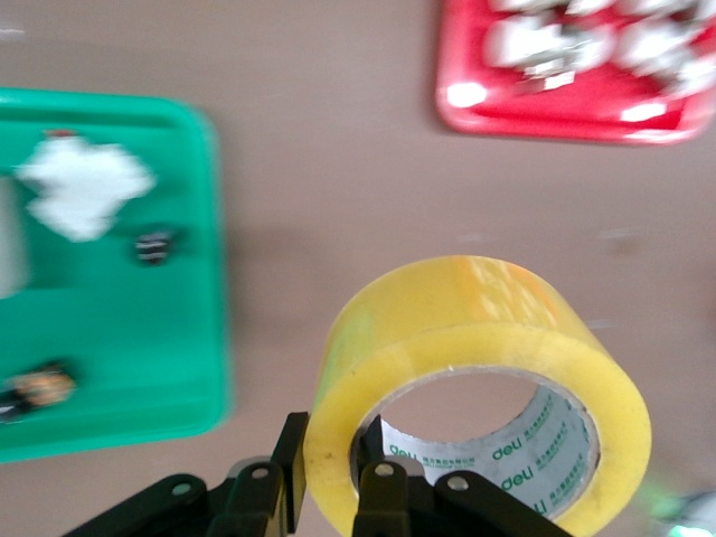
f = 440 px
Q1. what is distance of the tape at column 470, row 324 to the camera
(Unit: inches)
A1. Looks like 4.5 in.

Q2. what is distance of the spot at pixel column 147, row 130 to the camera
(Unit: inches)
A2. Looks like 14.9 in.

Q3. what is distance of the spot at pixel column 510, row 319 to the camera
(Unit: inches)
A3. Looks like 4.6 in.

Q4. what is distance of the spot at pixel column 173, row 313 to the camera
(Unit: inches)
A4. Looks like 17.1 in.

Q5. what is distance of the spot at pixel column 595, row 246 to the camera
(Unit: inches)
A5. Looks like 21.9 in.

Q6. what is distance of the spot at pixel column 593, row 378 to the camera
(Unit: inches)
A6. Looks like 4.8 in.

